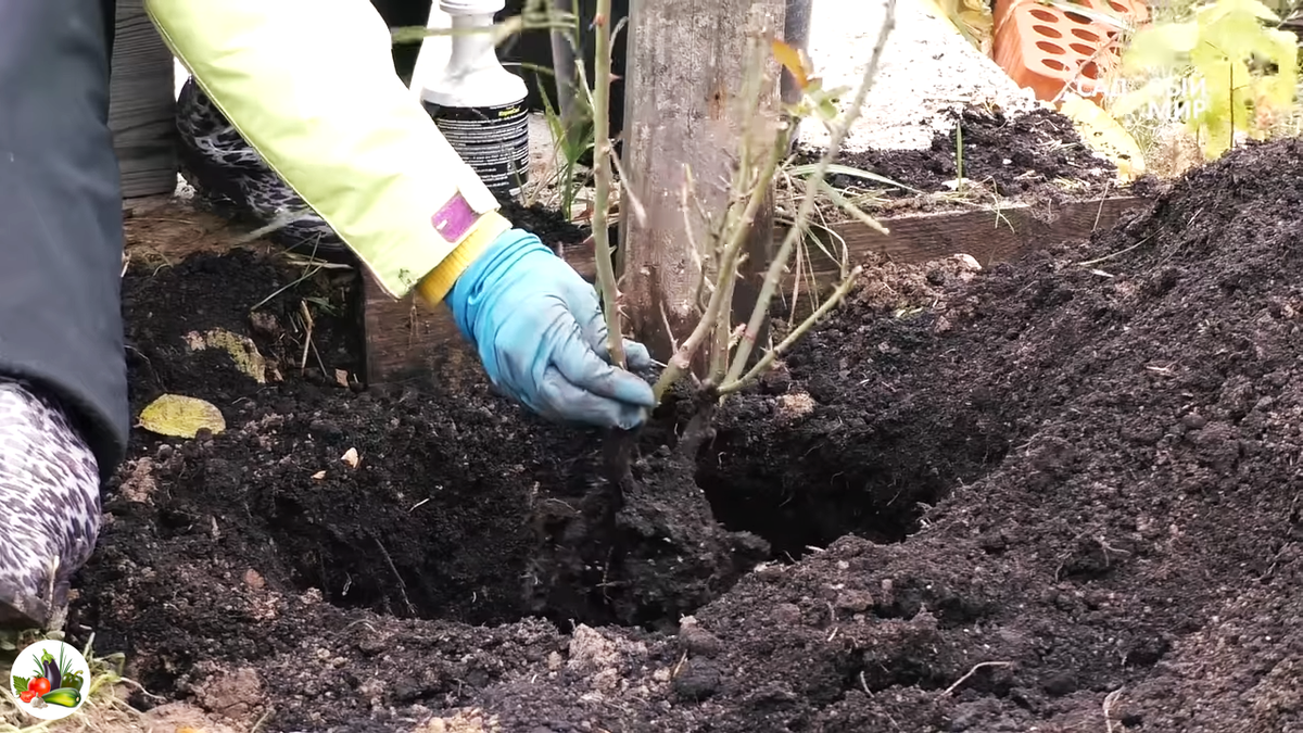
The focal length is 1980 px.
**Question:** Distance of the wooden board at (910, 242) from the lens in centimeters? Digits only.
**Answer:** 168

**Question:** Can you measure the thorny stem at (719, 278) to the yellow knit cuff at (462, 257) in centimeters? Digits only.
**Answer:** 20

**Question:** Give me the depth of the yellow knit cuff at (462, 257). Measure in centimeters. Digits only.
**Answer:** 140

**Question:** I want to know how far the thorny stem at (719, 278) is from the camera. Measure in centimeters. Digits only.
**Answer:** 130

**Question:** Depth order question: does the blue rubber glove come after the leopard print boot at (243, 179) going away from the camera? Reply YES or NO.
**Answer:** NO

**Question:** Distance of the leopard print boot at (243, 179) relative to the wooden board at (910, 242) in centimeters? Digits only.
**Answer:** 56

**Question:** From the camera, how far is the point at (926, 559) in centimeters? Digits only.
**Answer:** 128

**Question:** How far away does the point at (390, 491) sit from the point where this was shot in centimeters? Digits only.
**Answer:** 147

